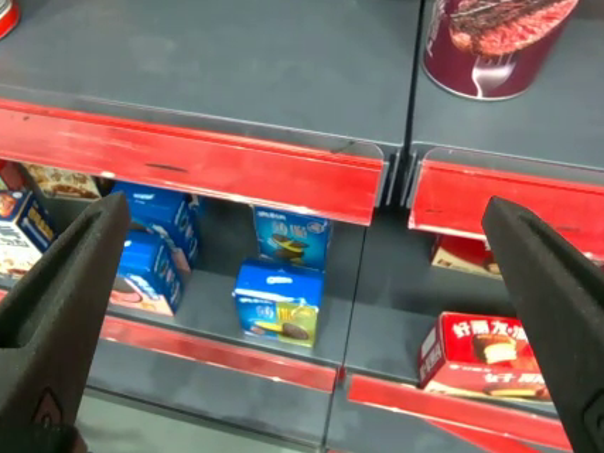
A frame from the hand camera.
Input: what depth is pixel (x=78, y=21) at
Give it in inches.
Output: 11.7
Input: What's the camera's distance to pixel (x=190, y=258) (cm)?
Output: 58.1
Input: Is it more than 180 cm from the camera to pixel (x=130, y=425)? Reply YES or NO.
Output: NO
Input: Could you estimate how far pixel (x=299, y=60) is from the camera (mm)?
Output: 277
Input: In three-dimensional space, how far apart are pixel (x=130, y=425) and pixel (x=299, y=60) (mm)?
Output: 926
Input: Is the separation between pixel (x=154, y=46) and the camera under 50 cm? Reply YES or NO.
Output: YES
